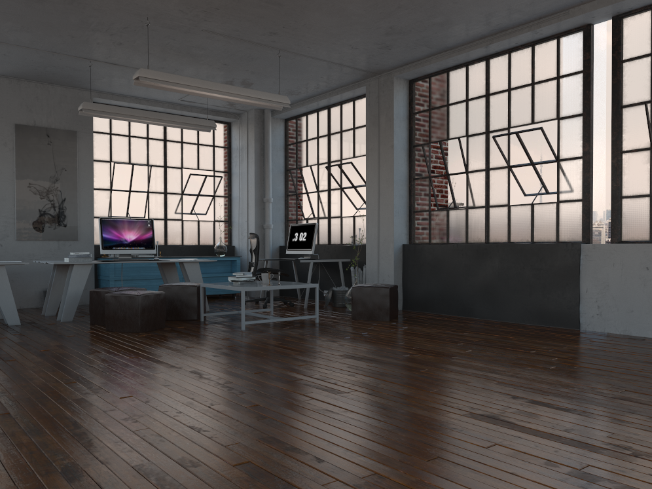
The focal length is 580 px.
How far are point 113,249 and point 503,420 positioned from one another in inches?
233

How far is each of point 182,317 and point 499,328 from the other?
3.59 m

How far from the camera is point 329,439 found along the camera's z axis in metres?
2.55

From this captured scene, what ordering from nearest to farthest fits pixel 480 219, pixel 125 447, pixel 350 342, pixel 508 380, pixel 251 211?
pixel 125 447
pixel 508 380
pixel 350 342
pixel 480 219
pixel 251 211

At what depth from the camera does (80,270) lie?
6.87 meters

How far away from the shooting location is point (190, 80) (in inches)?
247

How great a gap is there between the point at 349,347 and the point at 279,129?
625cm

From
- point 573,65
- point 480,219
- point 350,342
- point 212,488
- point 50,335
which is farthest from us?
point 480,219

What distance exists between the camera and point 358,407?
3.07 metres

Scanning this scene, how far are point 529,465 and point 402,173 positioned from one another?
604 centimetres

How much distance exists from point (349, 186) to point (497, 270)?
3068 millimetres

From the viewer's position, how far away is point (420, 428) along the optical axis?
2712 millimetres

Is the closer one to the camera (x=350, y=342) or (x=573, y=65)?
(x=350, y=342)

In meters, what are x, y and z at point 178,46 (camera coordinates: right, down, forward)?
(-1.76, -2.36, 6.96)

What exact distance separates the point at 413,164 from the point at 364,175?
32.7 meters

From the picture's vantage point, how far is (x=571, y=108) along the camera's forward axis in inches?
246

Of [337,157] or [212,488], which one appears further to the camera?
[337,157]

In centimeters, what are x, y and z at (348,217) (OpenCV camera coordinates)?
(35, -43, 910)

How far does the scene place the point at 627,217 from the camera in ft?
19.0

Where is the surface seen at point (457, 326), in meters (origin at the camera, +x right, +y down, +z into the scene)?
(1.43, 0.89, 6.29)

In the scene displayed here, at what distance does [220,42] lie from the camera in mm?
6859

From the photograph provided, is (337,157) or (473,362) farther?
(337,157)

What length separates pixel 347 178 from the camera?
8929mm
